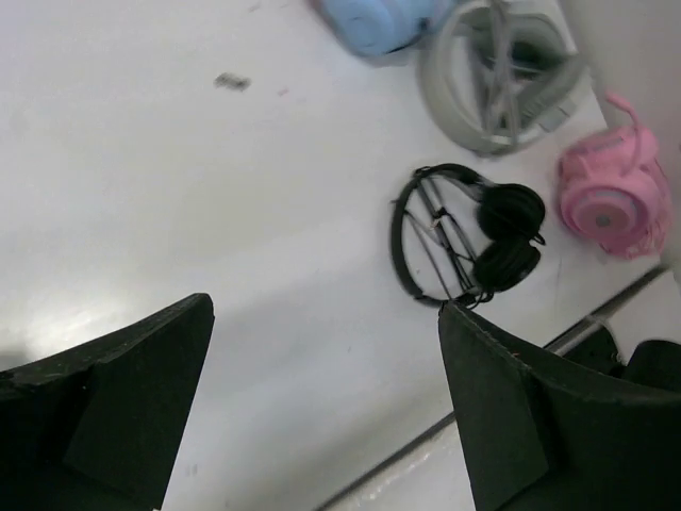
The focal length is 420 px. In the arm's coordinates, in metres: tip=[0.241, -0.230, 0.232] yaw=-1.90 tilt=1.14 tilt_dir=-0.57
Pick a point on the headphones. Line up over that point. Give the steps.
Headphones: at (512, 212)
Spot straight below the gripper: (210, 325)
Error right in the picture ≈ 0.294 m
Error up in the picture ≈ 0.125 m
Picture right, in the arm's axes = (cos(yaw), sin(yaw)) = (cos(-1.90), sin(-1.90)) = (-0.323, -0.946)
Picture up, in the arm's axes = (-sin(yaw), cos(yaw)) = (0.946, -0.323)
Move = error right · picture right + error up · picture up = 0.294 · (-0.323, -0.946) + 0.125 · (0.946, -0.323) = (0.023, -0.318) m
Target = tip + move = (0.241, -0.230) + (0.023, -0.318) = (0.264, -0.548) m
Length of the move = √(0.023² + (-0.318)²) = 0.319 m
Lined up before moving (within 0.02 m)? 0.319 ≥ 0.02, so no
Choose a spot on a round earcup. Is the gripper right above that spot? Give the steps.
Round earcup: at (509, 260)
Spot straight below the gripper: (210, 325)
Error right in the picture ≈ 0.287 m
Error up in the picture ≈ 0.072 m
Picture right, in the arm's axes = (cos(yaw), sin(yaw)) = (cos(-1.90), sin(-1.90)) = (-0.323, -0.946)
Picture up, in the arm's axes = (-sin(yaw), cos(yaw)) = (0.946, -0.323)
Move = error right · picture right + error up · picture up = 0.287 · (-0.323, -0.946) + 0.072 · (0.946, -0.323) = (-0.025, -0.295) m
Target = tip + move = (0.241, -0.230) + (-0.025, -0.295) = (0.216, -0.525) m
Length of the move = √((-0.025)² + (-0.295)²) = 0.296 m
Lined up (within 0.02 m)? 0.296 ≥ 0.02, so no
